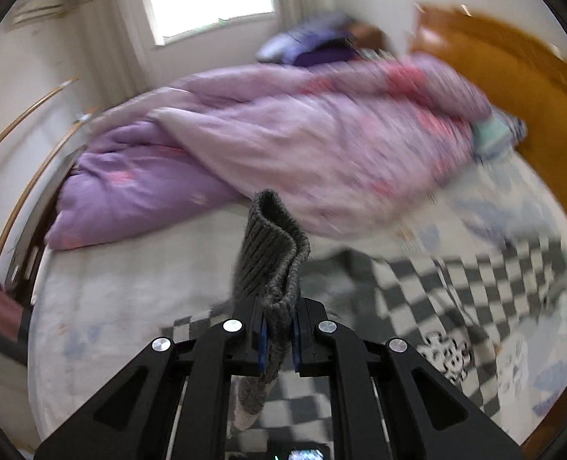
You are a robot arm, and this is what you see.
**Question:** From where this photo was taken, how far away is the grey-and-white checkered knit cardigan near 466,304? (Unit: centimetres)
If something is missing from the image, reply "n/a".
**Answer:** 34.9

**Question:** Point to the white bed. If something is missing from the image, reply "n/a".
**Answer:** 121,297

